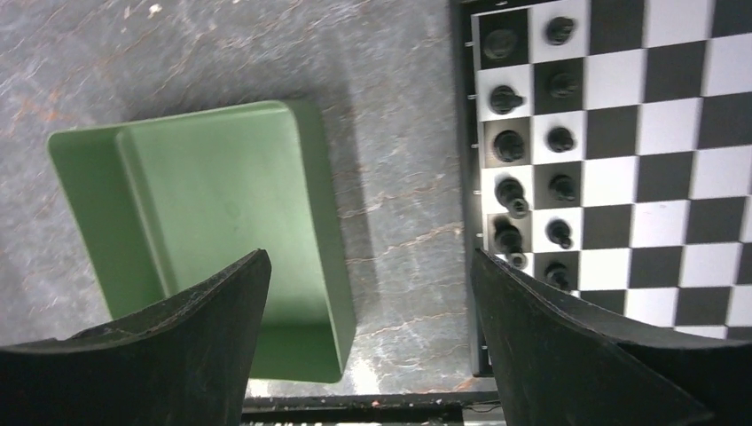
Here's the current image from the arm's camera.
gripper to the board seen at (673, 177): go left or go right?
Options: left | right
right

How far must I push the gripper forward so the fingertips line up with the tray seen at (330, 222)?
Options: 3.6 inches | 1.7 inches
3.6 inches

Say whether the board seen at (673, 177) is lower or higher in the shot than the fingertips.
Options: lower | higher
higher

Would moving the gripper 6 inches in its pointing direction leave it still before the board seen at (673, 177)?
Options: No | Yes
No

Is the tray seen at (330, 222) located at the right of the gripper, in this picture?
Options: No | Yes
No

